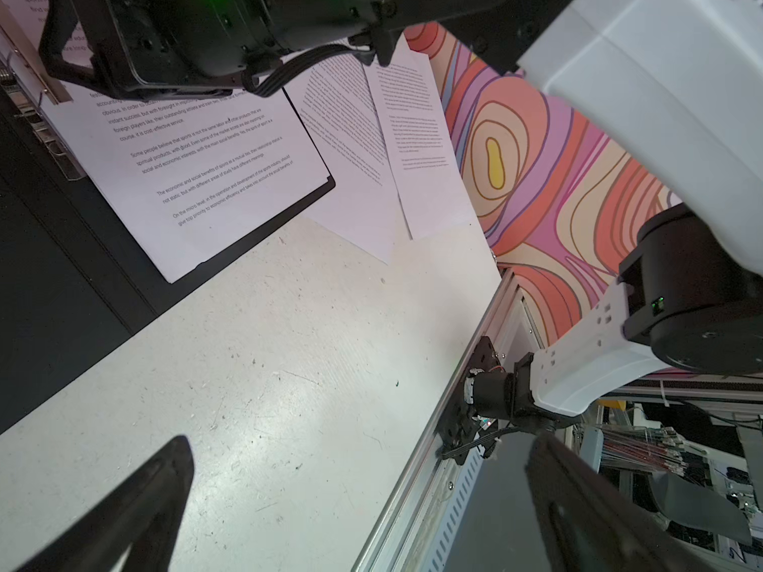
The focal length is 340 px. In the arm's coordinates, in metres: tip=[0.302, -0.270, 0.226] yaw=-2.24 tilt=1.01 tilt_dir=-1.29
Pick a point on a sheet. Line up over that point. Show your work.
Sheet: pixel (356, 210)
Spot straight below the gripper: (151, 407)
Gap right in the picture: about 0.197 m
Gap up in the picture: about 0.207 m
Picture right, in the arm's axes = (cos(yaw), sin(yaw)) = (cos(-2.24), sin(-2.24)) = (-0.620, -0.784)
Picture up, in the arm's axes = (-sin(yaw), cos(yaw)) = (0.784, -0.620)
Move = gap right * picture right + gap up * picture up = 0.197 * (-0.620, -0.784) + 0.207 * (0.784, -0.620) = (0.040, -0.283) m
Target = tip + move = (0.302, -0.270) + (0.040, -0.283) = (0.342, -0.553) m
Length of the move = sqrt(0.040^2 + (-0.283)^2) = 0.286 m
Lined up already (within 0.02 m)? 0.286 >= 0.02, so no
